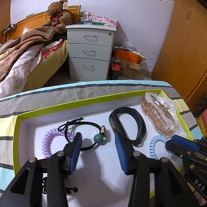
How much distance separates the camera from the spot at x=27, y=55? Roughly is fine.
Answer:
~40 centimeters
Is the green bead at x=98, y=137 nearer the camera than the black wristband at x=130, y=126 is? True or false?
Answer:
true
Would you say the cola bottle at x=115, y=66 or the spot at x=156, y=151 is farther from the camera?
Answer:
the cola bottle at x=115, y=66
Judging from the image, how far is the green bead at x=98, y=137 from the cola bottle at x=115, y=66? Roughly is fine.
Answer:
~92 centimeters
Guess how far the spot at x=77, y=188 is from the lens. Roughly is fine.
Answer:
~8 centimeters
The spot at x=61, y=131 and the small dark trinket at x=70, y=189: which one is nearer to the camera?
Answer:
the small dark trinket at x=70, y=189
